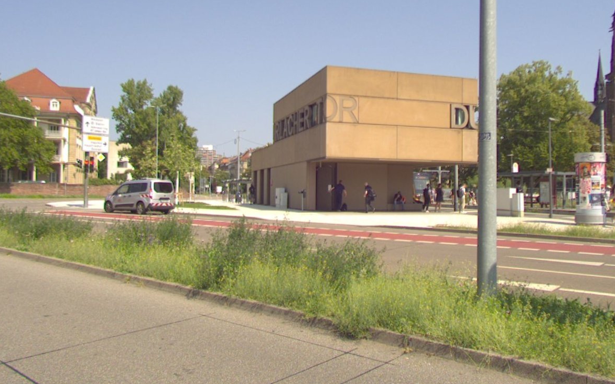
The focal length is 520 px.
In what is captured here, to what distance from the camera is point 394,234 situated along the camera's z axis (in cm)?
1714

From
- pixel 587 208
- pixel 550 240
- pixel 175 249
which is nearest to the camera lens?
pixel 175 249

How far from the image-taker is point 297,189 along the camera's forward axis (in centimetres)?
3230

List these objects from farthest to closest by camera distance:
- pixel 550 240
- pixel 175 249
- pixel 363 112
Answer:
pixel 363 112 > pixel 550 240 > pixel 175 249

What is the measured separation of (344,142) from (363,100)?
2469 mm

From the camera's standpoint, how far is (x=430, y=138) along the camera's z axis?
28.5 metres

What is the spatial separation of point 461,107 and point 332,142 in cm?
797

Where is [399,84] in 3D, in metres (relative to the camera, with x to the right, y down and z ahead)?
(5.01, -5.66, 28.03)

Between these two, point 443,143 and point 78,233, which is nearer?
point 78,233

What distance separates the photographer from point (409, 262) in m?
11.0

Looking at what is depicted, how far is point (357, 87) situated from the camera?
2736 centimetres

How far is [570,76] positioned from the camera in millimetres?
77296

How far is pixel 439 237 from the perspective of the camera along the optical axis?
16.1 meters

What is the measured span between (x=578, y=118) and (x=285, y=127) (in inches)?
2371

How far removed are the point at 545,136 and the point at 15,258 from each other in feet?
247

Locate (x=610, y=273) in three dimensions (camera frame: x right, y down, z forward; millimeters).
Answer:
(5302, 1376, 9091)

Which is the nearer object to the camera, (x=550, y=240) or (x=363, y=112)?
(x=550, y=240)

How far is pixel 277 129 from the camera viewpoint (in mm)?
38160

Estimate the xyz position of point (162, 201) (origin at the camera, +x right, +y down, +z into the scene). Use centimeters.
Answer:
(-746, 47, 2719)

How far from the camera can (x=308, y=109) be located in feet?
98.7

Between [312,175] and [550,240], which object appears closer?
[550,240]

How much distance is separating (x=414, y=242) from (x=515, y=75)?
70.5 m

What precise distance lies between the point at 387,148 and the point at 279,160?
11.0m
